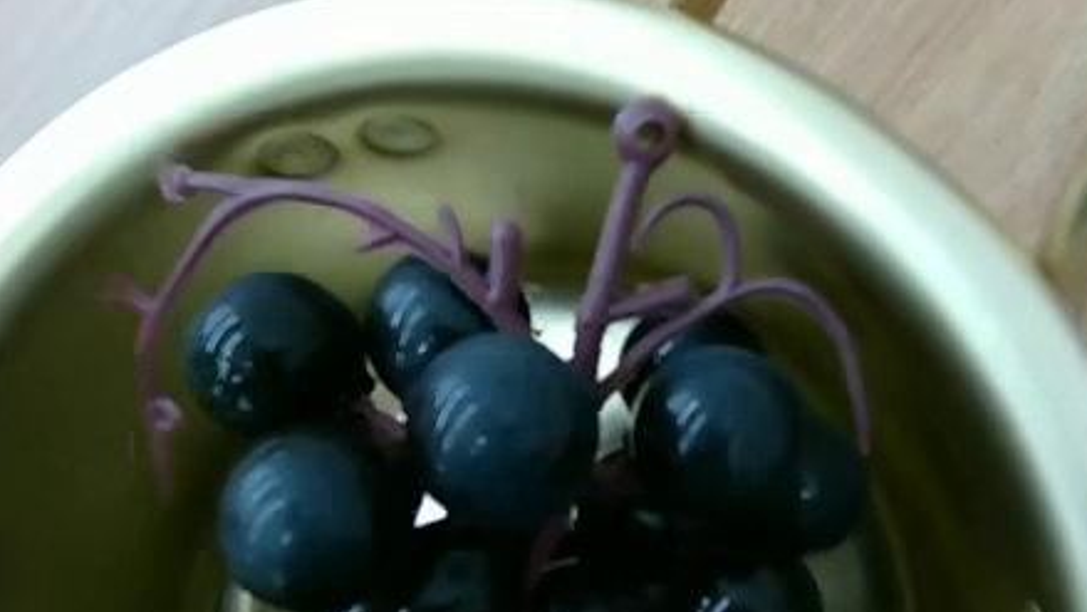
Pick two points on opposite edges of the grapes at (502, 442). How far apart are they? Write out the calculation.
Actual span ≈ 2.1 cm
Edges: (502, 333), (502, 536)
Span in pixels = 536 − 333 = 203 px
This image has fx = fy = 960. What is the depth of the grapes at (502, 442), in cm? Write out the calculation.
Depth = focal length × actual span ÷ span in pixels = 960 × 2.1 ÷ 203 = 9.9 cm
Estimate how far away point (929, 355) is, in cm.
9.1
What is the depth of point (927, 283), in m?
0.09
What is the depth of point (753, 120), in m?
0.09
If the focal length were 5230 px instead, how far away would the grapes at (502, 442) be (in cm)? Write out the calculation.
Depth = focal length × actual span ÷ span in pixels = 5230 × 2.1 ÷ 203 = 54.1 cm
